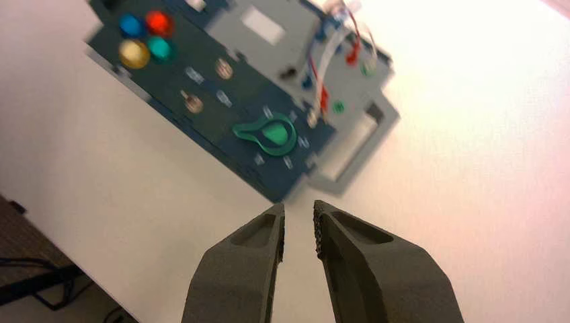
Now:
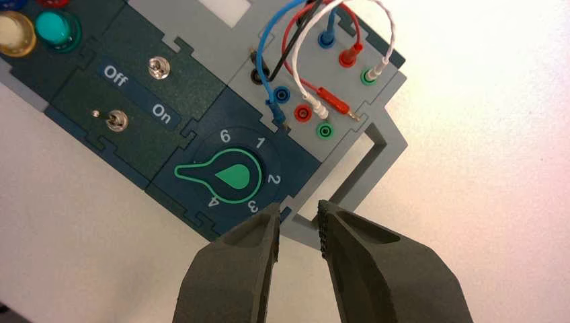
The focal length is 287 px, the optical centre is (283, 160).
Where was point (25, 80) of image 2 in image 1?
[138, 82]
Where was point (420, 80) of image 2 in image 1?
[412, 86]
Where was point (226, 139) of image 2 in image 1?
[269, 115]
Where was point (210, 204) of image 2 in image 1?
[257, 162]
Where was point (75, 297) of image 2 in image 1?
[140, 264]
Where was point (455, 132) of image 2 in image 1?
[446, 124]
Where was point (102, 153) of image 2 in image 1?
[183, 128]
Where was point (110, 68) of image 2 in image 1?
[193, 73]
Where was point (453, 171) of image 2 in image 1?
[449, 155]
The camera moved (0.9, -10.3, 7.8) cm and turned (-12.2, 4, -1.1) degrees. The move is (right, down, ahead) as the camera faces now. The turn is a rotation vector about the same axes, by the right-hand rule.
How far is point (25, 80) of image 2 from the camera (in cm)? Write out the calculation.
In image 1: (138, 82)
Lens distortion: small
Corrected for the turn = (138, 82) rotated by (12.2, -4, 1.1) degrees = (99, 3)
Disparity in y = 3 - 80 = -77 px
Pixels from centre = 3 - 160 = -157 px
Depth = (focal length · move down - pixels from centre · move ahead) / disparity = (287 · (-10.3) - (-157) · 7.8) / (-77) = (-2956.1 - (-1224.6)) / (-77) = -1731.5 / (-77) = 22.5 cm
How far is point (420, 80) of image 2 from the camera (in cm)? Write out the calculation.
In image 1: (412, 86)
Lens distortion: small
Corrected for the turn = (412, 86) rotated by (12.2, -4, 1.1) degrees = (400, 22)
Disparity in y = 22 - 80 = -58 px
Pixels from centre = 22 - 160 = -138 px
Depth = (focal length · move down - pixels from centre · move ahead) / disparity = (287 · (-10.3) - (-138) · 7.8) / (-58) = (-2956.1 - (-1076.4)) / (-58) = -1879.7 / (-58) = 32.4 cm
